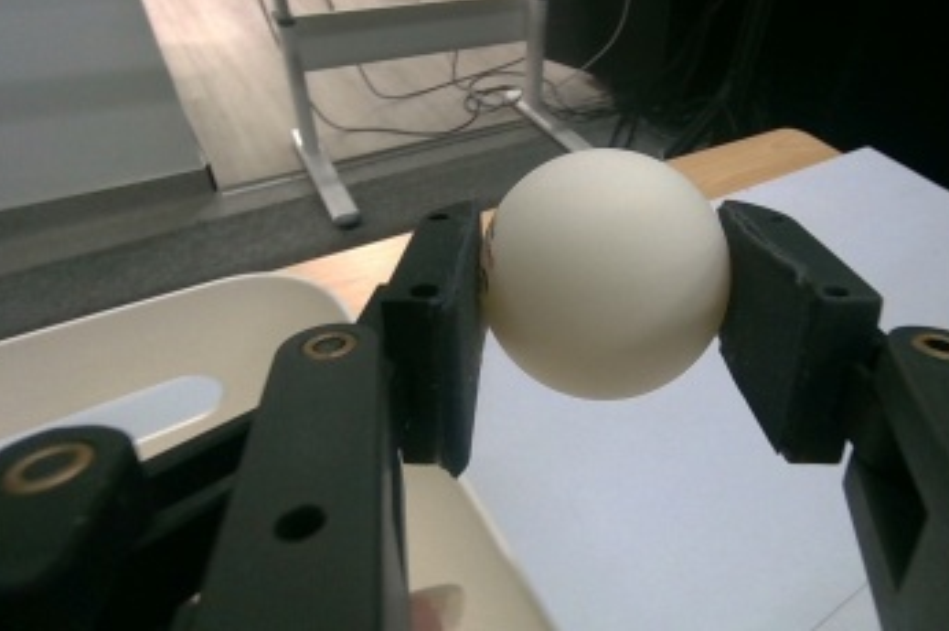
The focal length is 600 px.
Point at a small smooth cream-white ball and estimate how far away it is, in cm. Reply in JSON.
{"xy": [604, 259], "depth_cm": 10.0}
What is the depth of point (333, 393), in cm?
6.7
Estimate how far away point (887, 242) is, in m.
0.527
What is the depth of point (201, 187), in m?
1.595
